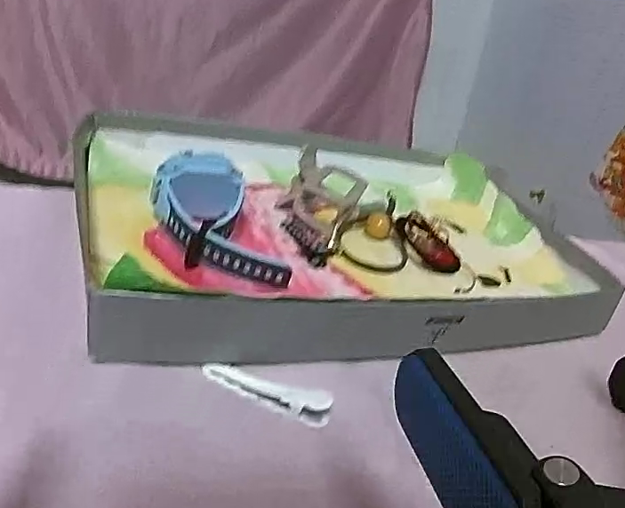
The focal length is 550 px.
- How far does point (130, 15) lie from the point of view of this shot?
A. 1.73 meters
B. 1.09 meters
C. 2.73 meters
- B.
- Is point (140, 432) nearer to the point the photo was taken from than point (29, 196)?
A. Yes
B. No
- A.
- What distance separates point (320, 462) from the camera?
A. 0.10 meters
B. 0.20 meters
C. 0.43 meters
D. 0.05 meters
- B.
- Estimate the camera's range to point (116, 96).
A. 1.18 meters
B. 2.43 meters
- A.
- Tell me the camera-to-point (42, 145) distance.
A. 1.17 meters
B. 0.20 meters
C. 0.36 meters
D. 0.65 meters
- A.
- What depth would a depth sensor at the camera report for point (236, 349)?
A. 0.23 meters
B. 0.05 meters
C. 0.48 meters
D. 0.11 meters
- A.
